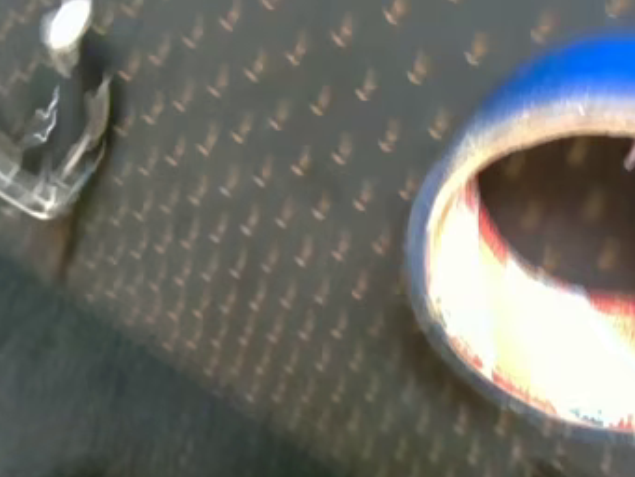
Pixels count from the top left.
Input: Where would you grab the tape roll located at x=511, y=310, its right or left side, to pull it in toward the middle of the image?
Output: left
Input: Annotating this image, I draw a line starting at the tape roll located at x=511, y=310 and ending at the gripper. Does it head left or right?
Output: left
